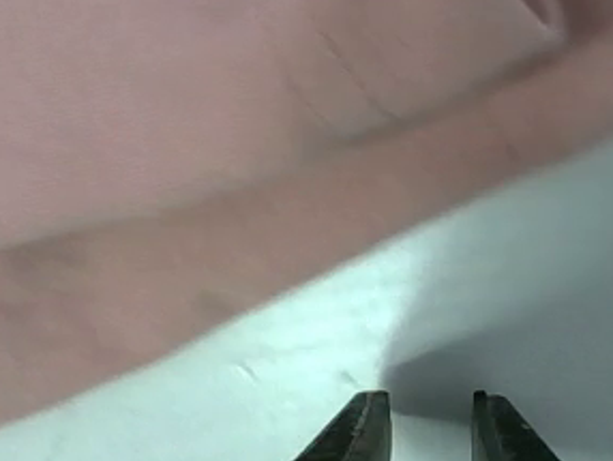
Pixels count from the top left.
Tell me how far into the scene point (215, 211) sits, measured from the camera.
About 15.1 centimetres from the camera.
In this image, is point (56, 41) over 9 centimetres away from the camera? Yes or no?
Yes.
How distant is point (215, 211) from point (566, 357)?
I'd say 6.5 centimetres.
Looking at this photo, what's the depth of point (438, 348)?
About 14.4 centimetres.
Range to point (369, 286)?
It's 14.6 centimetres away.
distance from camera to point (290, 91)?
Close to 13.9 centimetres.
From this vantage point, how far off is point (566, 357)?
Point (566, 357) sits about 13.6 centimetres away.
